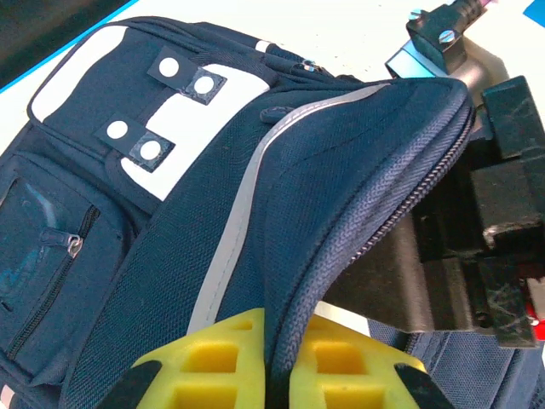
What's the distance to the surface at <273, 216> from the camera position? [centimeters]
8.6
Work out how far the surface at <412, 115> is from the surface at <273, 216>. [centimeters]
4.2
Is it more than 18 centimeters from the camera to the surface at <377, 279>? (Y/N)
N
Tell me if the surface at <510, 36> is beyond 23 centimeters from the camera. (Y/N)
Y
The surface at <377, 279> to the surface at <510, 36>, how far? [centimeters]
45.1
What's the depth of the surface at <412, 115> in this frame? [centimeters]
7.9
